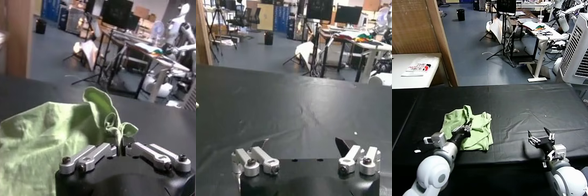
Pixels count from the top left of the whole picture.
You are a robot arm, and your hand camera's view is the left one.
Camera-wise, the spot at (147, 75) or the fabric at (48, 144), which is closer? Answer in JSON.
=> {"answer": "fabric at (48, 144)"}
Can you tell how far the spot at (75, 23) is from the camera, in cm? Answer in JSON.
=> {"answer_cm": 590.8}
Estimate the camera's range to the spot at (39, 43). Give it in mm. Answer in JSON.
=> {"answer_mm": 3893}
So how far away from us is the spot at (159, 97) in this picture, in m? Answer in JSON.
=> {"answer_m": 2.967}
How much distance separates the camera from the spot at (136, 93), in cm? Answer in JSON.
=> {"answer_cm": 262.0}
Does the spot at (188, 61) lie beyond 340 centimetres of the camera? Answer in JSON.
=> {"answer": false}
